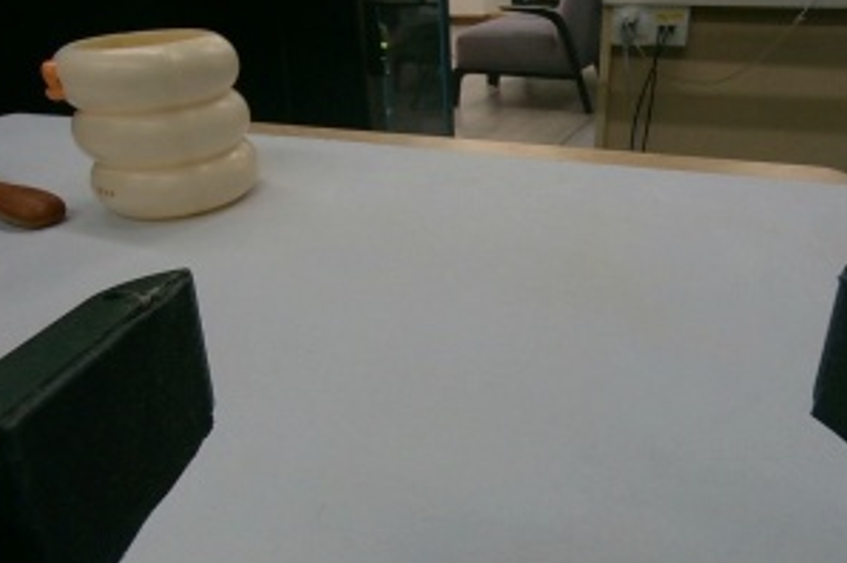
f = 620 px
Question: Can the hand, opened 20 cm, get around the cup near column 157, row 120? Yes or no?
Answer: yes

